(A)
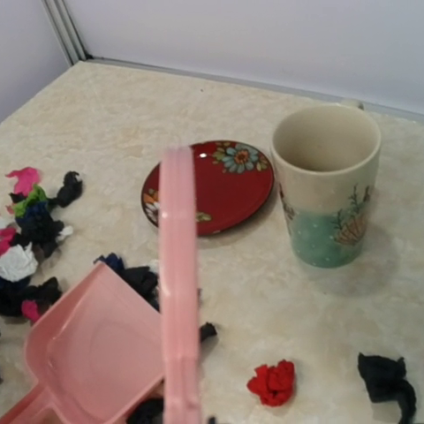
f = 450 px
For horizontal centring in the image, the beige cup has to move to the left.
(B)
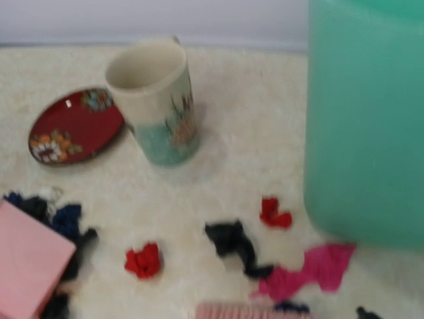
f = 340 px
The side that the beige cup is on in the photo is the left.
